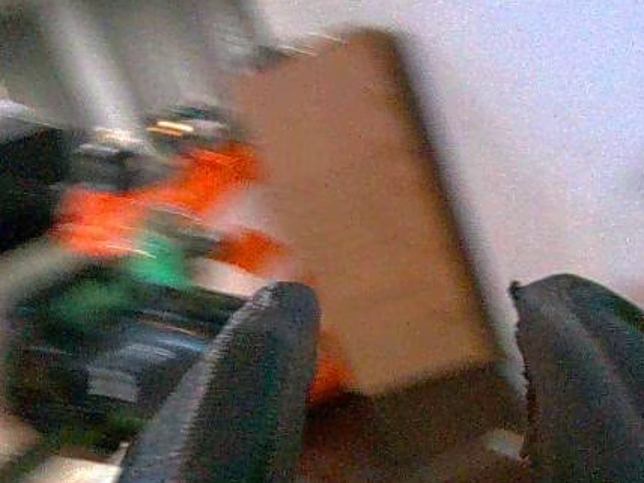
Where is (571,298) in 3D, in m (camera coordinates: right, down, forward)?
(0.037, 0.009, 0.088)

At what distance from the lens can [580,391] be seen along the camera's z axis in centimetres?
7.3

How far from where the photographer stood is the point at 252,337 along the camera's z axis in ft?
0.255

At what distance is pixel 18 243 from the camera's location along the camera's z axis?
0.193 metres

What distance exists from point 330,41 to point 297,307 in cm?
68.8

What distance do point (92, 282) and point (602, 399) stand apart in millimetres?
175

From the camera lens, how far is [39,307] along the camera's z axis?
196 mm

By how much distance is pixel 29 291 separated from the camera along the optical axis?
0.643 feet

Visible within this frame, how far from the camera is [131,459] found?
6.6cm

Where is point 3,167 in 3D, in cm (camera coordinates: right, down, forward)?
(-9.2, -2.1, 18.3)

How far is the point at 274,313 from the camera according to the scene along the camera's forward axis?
8.4 cm

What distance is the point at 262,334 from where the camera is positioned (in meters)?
0.079

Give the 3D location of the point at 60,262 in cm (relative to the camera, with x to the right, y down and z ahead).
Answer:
(-8.4, 0.7, 20.1)

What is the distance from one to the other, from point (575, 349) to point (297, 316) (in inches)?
1.50

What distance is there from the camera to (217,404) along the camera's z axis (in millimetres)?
68
